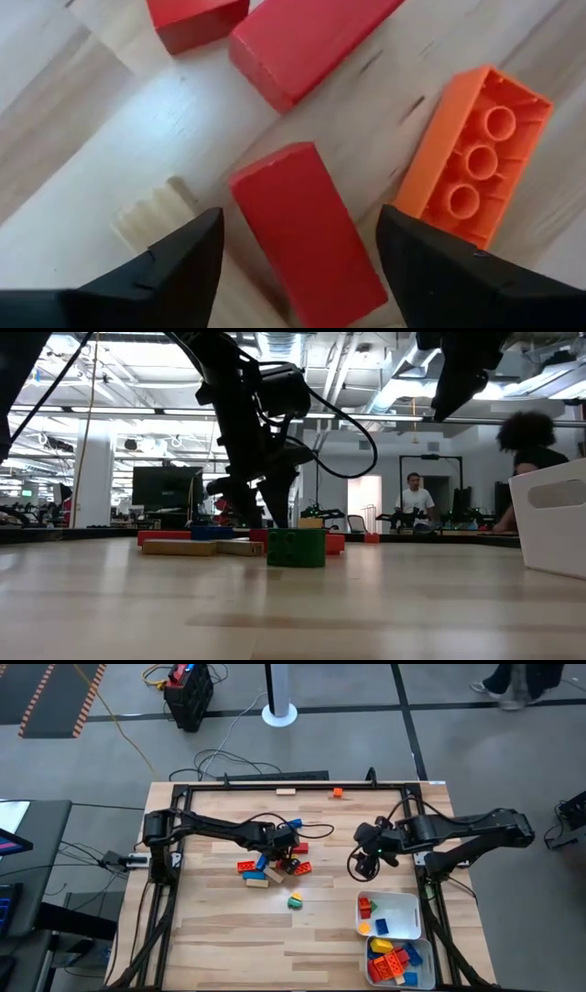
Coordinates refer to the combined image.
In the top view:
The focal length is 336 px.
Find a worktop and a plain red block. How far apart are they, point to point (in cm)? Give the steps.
Worktop: pixel (18, 173), depth ≈ 11.9 cm
Plain red block: pixel (307, 234), depth ≈ 10.5 cm
Offset across the image ≈ 10.4 cm
Depth offset = 11.9 − 10.5 = 1.4 cm
Total distance = √(offset across the image² + depth offset²) = √(10.4² + 1.4²) = 10.5 cm
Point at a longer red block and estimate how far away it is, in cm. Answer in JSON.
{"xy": [322, 24], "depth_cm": 10.3}
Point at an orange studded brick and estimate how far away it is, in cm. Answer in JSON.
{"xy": [472, 154], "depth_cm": 12.4}
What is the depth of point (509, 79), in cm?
12.0
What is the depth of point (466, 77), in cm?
12.8
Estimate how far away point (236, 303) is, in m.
0.12
